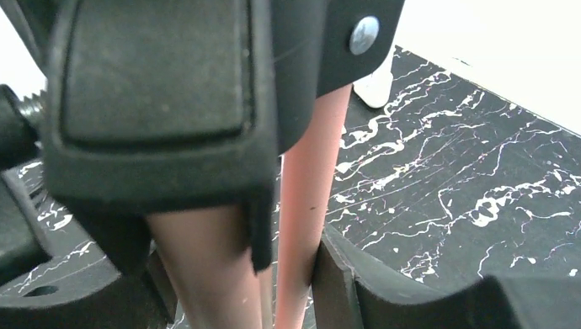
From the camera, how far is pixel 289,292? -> 0.128 metres.
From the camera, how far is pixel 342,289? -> 0.085 metres.
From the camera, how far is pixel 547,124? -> 0.486 metres.
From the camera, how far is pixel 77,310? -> 0.058 metres.
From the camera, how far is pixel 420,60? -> 0.599 metres.
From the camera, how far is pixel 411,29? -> 0.624 metres.
